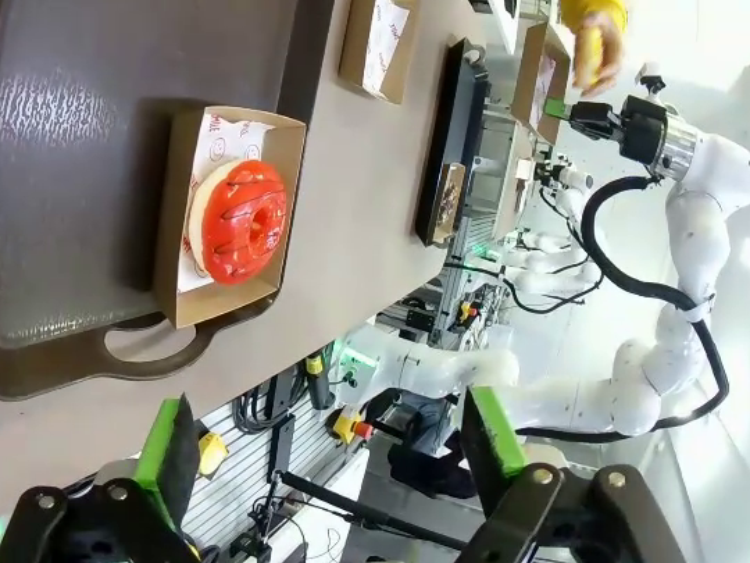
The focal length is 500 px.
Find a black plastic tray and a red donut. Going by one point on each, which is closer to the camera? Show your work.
Black plastic tray: pixel (142, 10), depth ~ 26.4 cm
Red donut: pixel (238, 206), depth ~ 33.9 cm
Compare the depths: 26.4 < 33.9
Answer: black plastic tray
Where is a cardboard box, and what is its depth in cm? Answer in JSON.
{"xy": [543, 72], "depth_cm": 60.5}
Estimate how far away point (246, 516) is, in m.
0.877
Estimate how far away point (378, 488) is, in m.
3.858
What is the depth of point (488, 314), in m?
3.163
